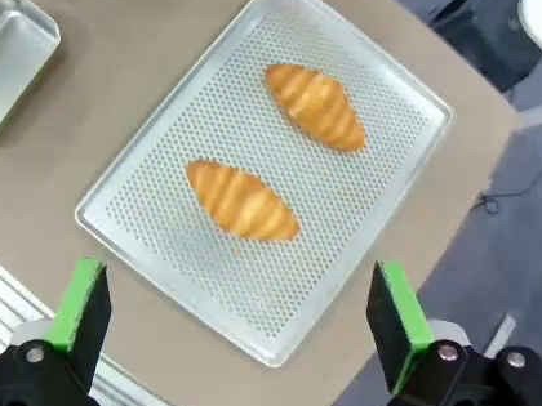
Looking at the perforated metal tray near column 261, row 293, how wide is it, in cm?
41.0 cm

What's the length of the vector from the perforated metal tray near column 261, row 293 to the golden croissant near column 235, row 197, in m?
0.129 m

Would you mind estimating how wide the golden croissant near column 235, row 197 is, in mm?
66 mm

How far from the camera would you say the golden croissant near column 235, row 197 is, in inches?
19.8 in

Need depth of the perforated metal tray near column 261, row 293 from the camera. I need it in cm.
53.7 cm

